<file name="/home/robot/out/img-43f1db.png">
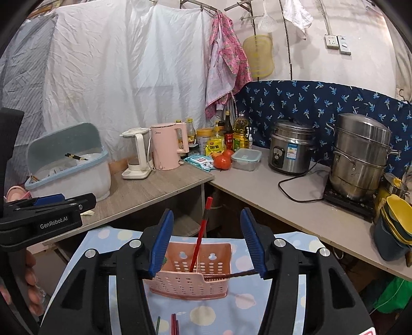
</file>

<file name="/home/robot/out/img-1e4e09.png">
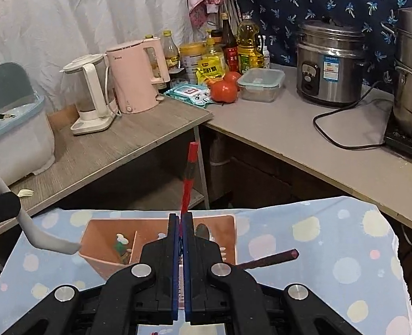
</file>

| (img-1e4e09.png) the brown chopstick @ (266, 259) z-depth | 20.7 centimetres |
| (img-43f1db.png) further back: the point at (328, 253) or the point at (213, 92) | The point at (213, 92) |
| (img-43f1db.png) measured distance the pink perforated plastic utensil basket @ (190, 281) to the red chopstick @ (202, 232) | 9.3 centimetres |
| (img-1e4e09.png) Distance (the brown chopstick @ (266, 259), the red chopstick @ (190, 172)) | 11.9 centimetres |
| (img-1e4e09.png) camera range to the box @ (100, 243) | 30.8 centimetres |
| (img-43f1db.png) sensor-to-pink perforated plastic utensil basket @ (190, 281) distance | 23.0 centimetres |
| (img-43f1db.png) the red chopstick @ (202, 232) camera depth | 26.0 centimetres |
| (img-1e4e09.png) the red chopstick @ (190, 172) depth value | 26.0 centimetres |
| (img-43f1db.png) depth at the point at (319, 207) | 50.6 centimetres |
